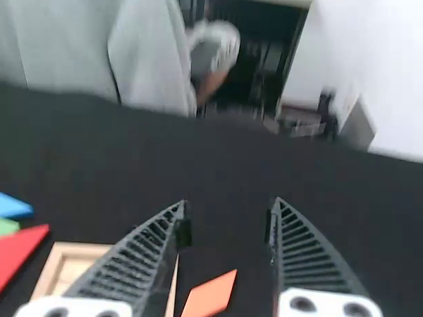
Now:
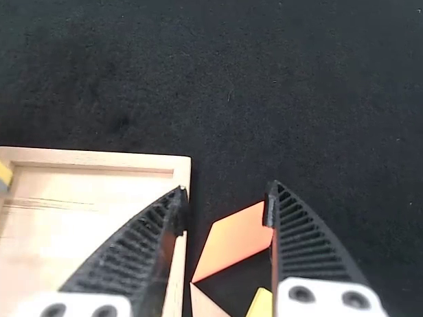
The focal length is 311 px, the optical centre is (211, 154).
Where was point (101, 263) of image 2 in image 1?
on the gripper
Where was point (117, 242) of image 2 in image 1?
on the gripper
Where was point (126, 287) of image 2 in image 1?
on the gripper
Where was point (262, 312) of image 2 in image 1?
out of view
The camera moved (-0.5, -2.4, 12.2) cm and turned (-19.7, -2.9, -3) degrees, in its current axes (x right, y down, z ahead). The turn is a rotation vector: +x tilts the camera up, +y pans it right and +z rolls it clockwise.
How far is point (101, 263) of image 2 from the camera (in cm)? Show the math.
Match in image 1: it moves with the camera, so can't triangulate
Depth by eye ≈ 8.8 cm
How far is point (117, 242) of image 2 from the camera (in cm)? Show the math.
Match in image 1: it moves with the camera, so can't triangulate
Depth by eye ≈ 9.7 cm
